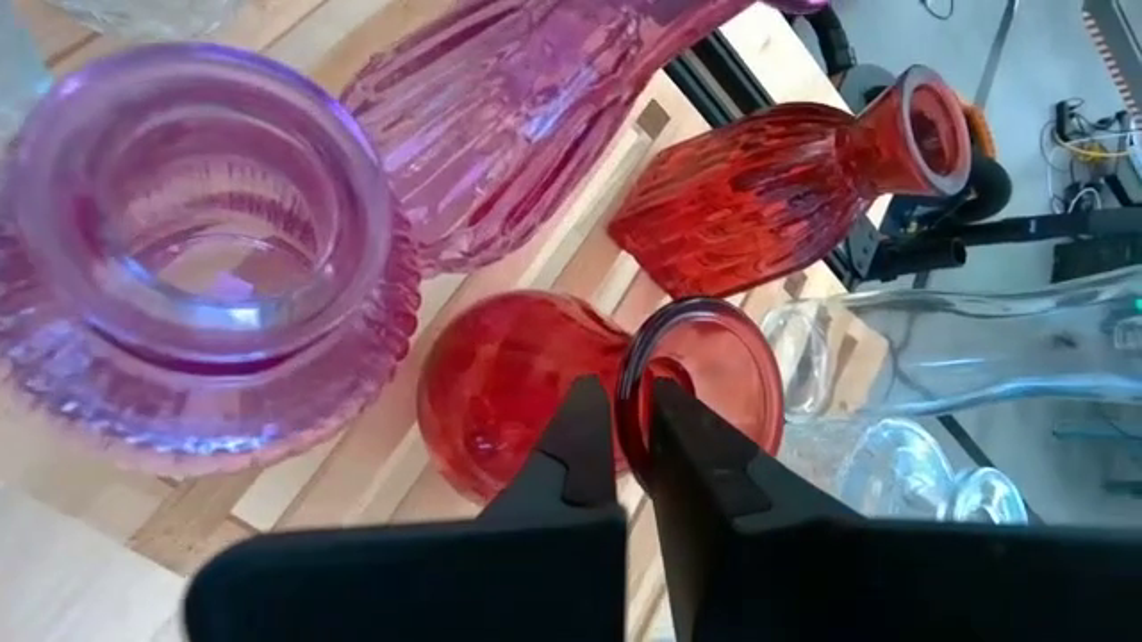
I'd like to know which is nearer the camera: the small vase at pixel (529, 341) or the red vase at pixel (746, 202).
the small vase

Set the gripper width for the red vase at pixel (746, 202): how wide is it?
about 2.0in

